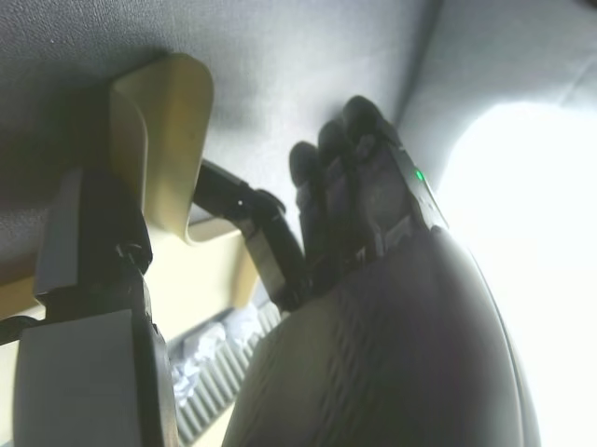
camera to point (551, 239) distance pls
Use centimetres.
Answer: 33.1 cm.
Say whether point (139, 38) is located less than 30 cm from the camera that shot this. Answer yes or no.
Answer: Yes.
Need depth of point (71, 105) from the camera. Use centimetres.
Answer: 10.0 cm.
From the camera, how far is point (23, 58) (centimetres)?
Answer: 8.4 cm.
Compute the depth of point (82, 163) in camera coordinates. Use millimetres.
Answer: 113 mm.
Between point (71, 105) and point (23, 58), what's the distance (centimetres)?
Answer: 1.8 cm.
